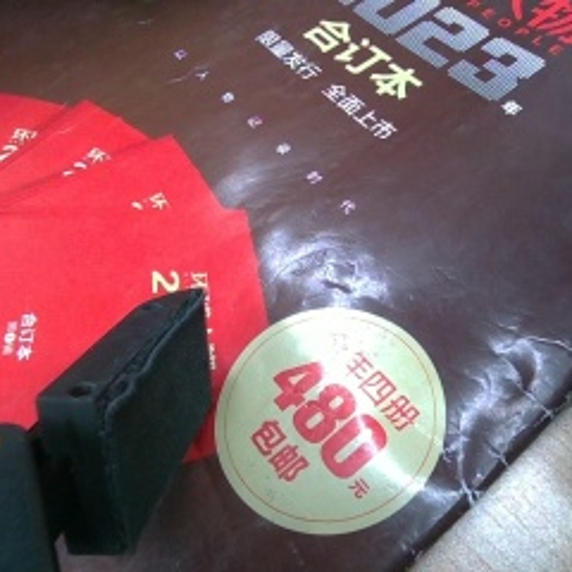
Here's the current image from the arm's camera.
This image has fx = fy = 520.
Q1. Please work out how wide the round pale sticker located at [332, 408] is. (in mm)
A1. ~42 mm.

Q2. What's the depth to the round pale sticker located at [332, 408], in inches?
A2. ~3.8 in.

